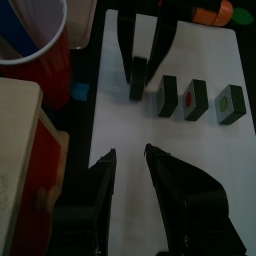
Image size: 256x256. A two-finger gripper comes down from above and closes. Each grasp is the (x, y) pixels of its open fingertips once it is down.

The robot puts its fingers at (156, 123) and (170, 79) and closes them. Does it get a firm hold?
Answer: Yes

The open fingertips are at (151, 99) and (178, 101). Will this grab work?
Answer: Yes

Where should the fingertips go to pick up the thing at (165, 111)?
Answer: [[165, 71], [167, 134]]

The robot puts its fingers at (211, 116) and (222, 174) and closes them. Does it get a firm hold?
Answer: No

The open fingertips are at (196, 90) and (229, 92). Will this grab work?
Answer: No

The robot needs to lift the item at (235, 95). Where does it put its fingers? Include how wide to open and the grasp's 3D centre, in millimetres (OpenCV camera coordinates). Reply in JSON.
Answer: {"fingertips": [[205, 97], [245, 122]], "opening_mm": 67, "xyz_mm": [150, -24, 238]}

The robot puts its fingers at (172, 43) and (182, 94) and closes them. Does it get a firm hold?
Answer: No

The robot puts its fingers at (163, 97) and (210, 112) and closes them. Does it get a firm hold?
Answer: No

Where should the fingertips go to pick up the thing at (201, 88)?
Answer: [[186, 80], [197, 131]]

